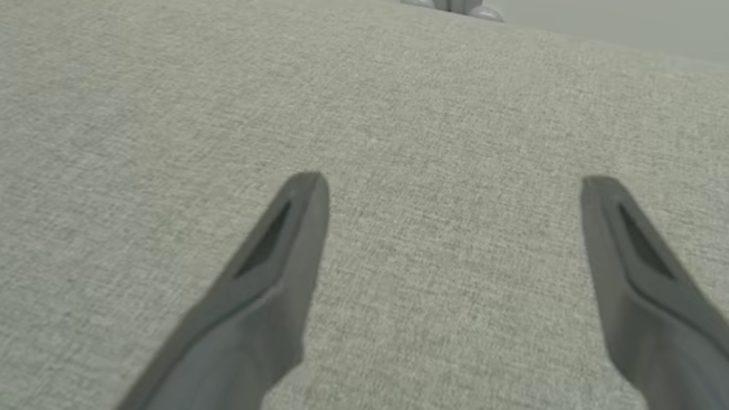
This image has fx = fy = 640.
In the depth comparison of the spot at pixel (129, 26) and the spot at pixel (461, 205), the closer one is the spot at pixel (461, 205).
The estimated distance from the spot at pixel (667, 362) to the spot at pixel (461, 205) is 13.6 cm.
In this photo, of the spot at pixel (44, 22) and the spot at pixel (667, 362), the one closer to the camera is the spot at pixel (667, 362).
The segment joining the spot at pixel (129, 26) and the spot at pixel (308, 69) has a length of 9.4 cm.
The depth of the spot at pixel (666, 131) minus the depth of the spot at pixel (417, 322) comes out to 7.0 cm.
The vector from the spot at pixel (44, 22) to the spot at pixel (417, 322) has a length of 24.2 cm.
